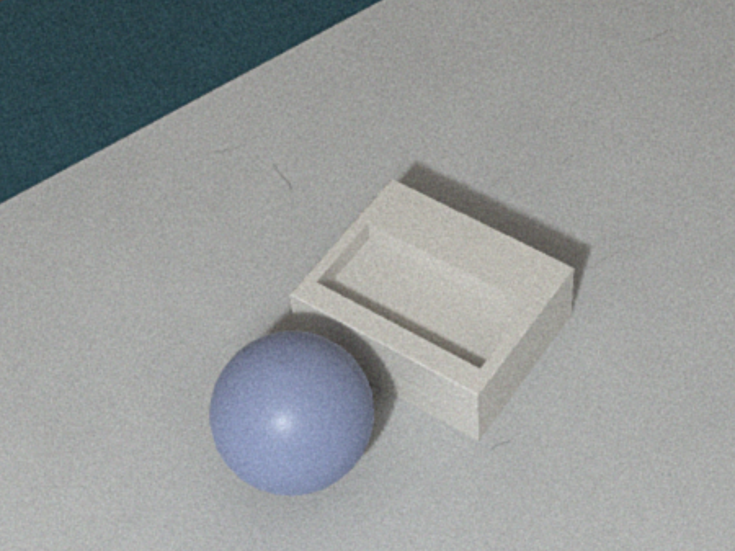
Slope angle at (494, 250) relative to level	0°
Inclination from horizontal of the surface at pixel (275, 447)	56°
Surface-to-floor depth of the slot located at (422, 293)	1 centimetre
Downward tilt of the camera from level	53°
